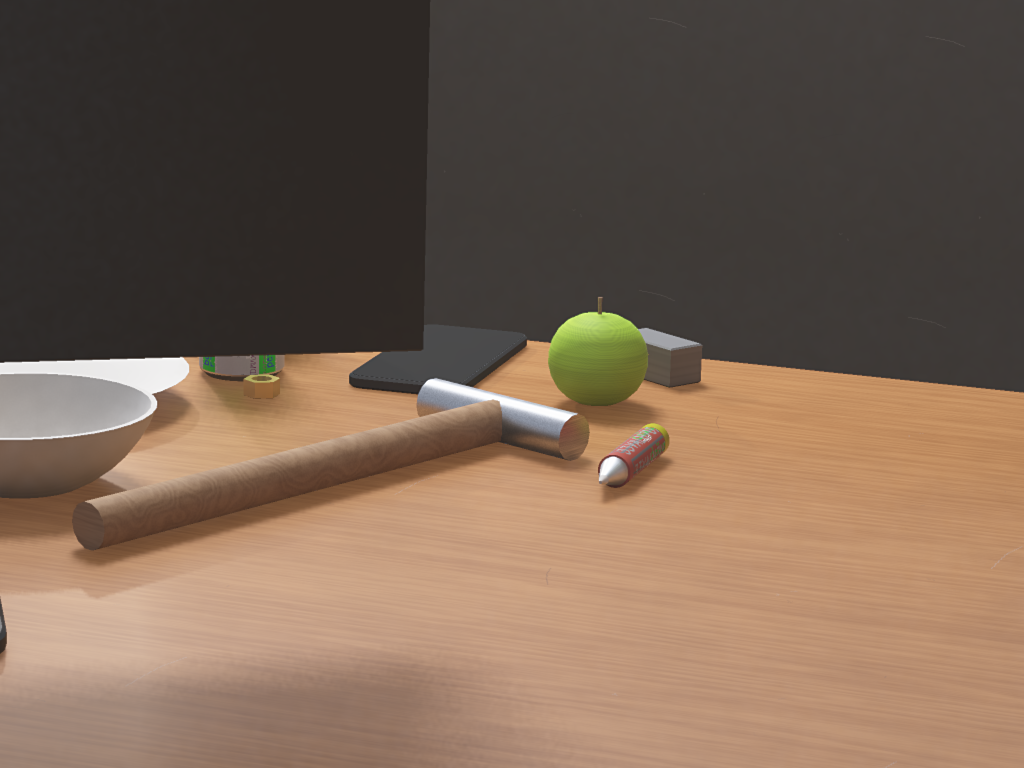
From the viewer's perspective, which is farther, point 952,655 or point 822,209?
point 822,209

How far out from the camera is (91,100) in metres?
1.282

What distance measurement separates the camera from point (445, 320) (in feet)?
7.279

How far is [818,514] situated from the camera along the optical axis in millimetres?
1514

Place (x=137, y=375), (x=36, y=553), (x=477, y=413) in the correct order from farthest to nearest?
(x=137, y=375) → (x=477, y=413) → (x=36, y=553)

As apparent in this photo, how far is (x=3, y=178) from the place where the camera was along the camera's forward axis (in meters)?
1.281

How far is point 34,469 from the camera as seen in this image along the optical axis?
57.91 inches

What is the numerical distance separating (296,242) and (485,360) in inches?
19.07

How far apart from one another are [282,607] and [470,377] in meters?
0.433

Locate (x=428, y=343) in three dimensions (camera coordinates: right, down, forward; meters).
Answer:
(-0.054, -0.026, 1.834)

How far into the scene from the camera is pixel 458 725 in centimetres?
119.9

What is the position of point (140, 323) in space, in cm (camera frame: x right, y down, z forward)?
(-17.1, -2.8, 131.2)

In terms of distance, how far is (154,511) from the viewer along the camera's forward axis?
143.0 centimetres

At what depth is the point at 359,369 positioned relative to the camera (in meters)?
1.762

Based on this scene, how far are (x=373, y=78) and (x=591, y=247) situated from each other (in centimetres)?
86.7

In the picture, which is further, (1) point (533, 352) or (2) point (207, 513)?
(1) point (533, 352)

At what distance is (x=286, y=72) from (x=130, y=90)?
7.1cm
